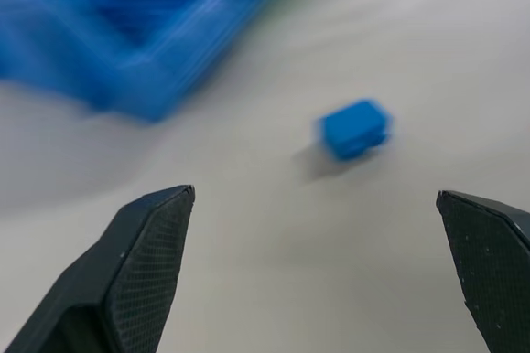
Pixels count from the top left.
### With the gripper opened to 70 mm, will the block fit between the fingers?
yes

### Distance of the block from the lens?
181 mm

